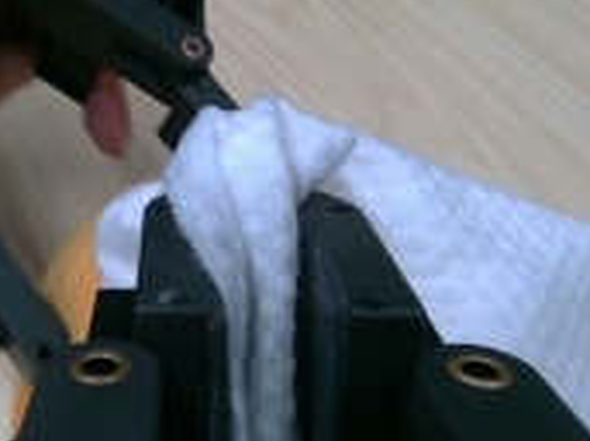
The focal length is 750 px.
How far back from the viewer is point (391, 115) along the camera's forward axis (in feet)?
0.988

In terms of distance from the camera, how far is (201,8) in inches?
7.04

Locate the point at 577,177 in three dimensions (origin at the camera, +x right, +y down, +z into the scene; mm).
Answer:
(99, -16, 285)

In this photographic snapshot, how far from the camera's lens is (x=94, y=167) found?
0.908 ft

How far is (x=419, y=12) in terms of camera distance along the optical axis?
344 millimetres

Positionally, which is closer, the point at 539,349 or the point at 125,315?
the point at 125,315

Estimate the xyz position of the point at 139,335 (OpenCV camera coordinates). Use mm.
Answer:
(-15, 11, 72)

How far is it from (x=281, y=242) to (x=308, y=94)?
228mm

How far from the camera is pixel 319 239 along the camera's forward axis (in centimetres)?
8.8

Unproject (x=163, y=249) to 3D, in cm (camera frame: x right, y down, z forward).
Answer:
(-1.5, 0.3, 8.3)

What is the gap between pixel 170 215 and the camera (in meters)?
0.091

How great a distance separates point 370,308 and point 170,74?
10.7 cm

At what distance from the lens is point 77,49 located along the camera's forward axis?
7.43 inches

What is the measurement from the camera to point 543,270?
109 millimetres

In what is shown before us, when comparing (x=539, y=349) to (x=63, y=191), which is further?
(x=63, y=191)

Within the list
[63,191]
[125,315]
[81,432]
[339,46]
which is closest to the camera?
[81,432]

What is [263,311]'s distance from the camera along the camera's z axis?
84mm

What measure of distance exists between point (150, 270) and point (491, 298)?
0.161 feet

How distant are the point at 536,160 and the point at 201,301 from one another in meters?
0.238

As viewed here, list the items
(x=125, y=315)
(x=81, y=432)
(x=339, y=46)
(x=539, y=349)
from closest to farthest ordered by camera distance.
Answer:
(x=81, y=432), (x=125, y=315), (x=539, y=349), (x=339, y=46)

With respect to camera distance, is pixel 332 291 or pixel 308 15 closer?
pixel 332 291

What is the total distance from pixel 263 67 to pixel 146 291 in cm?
25.2

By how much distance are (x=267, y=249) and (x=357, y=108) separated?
0.738ft
